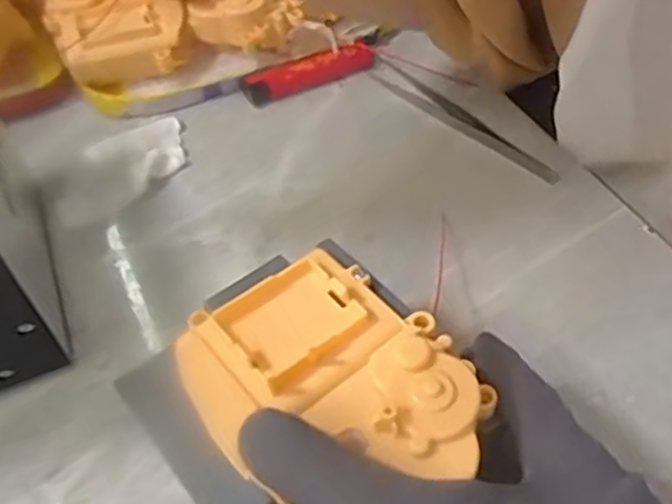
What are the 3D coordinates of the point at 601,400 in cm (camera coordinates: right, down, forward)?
(10.5, 5.9, 26.2)

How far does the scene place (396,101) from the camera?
0.390 metres

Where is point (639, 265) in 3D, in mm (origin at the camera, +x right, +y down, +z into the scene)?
(140, 6, 305)

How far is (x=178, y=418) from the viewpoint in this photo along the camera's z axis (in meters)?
0.258

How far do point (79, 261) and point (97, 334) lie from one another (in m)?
0.041

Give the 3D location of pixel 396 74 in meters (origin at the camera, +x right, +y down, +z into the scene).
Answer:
(0.037, -0.107, 0.408)

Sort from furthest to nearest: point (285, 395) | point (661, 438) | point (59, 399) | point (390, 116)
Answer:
point (390, 116) > point (59, 399) > point (661, 438) > point (285, 395)

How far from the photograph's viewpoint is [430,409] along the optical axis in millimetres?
193

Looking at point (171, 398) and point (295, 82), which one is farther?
point (295, 82)

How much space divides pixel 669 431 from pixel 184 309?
0.206m

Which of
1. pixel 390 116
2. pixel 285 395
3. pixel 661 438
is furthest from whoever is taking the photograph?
pixel 390 116

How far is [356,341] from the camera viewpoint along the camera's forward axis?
0.217m

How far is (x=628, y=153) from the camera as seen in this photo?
1.041ft

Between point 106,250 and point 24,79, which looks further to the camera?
point 24,79

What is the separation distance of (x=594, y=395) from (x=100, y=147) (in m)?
0.273

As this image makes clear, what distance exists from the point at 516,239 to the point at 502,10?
0.104 m

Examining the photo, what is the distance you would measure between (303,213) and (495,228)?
9.4 centimetres

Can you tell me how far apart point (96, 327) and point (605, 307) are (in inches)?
8.74

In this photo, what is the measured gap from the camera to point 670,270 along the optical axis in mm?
302

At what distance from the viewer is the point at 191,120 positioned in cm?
38.7

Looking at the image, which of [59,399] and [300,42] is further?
[300,42]

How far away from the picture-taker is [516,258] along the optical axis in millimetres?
311

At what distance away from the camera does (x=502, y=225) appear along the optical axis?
32.4 cm
